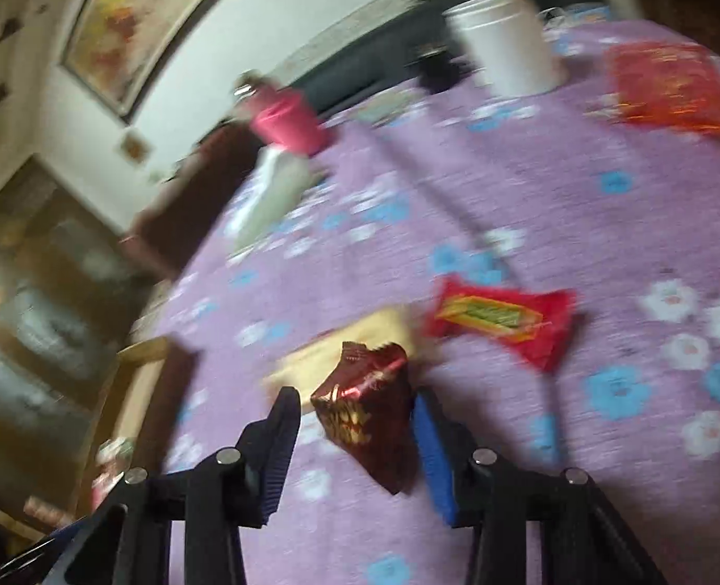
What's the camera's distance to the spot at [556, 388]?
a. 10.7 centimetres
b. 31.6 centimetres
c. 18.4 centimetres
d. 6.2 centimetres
a
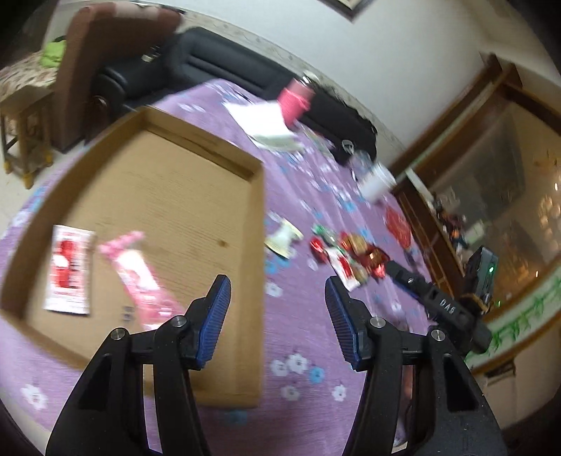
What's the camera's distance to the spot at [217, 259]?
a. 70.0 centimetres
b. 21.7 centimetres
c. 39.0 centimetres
b
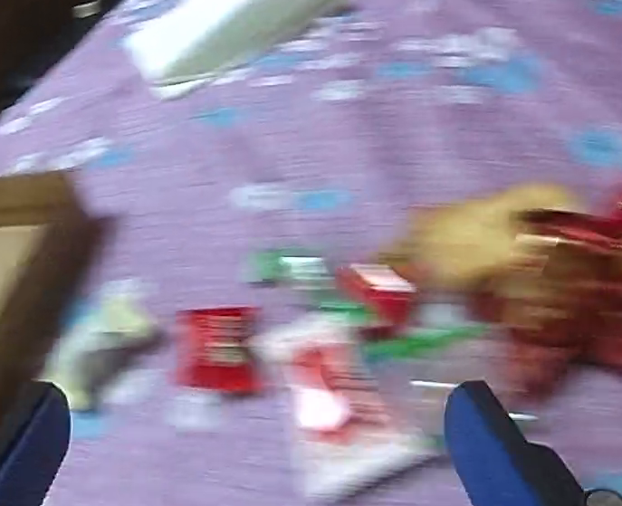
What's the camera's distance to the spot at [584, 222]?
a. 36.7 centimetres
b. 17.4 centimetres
b
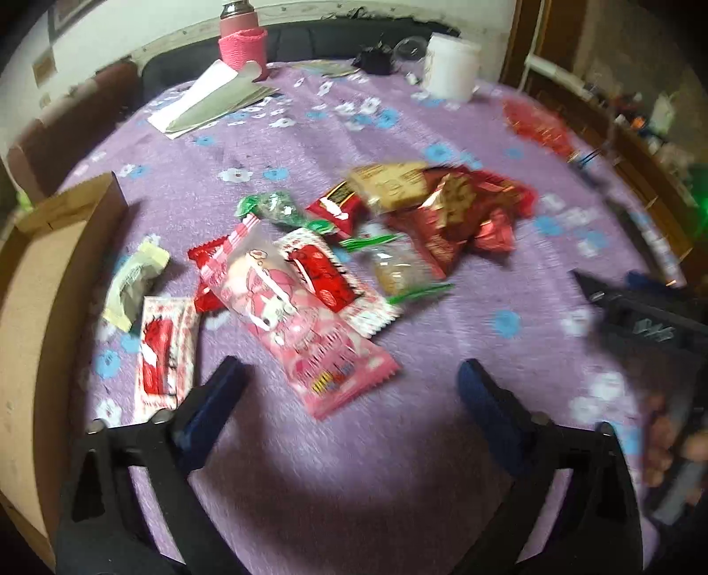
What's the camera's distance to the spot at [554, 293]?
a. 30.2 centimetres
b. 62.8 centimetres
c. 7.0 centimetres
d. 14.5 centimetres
d
